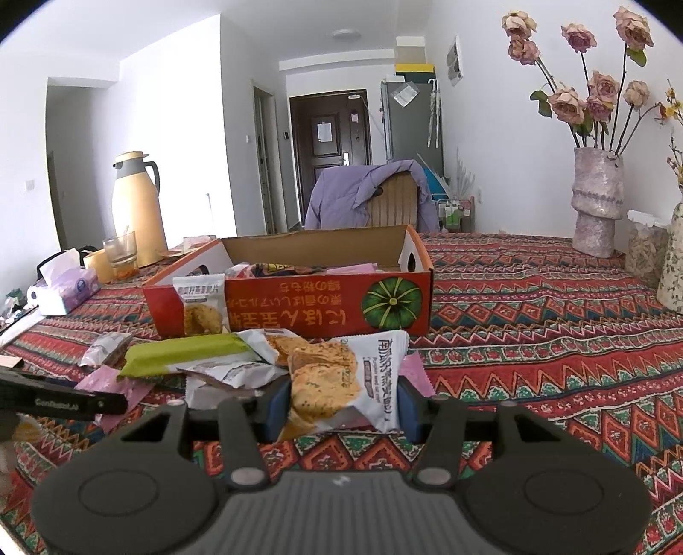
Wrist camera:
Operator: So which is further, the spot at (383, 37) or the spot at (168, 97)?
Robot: spot at (383, 37)
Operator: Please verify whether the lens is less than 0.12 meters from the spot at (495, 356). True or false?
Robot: False.
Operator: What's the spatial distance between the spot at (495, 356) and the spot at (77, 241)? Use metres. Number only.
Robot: 4.62
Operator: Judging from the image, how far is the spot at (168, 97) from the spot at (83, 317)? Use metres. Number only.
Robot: 3.04
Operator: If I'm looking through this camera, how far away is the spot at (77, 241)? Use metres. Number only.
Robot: 3.00
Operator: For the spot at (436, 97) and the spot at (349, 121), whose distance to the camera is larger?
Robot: spot at (349, 121)
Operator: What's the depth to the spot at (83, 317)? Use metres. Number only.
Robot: 0.44
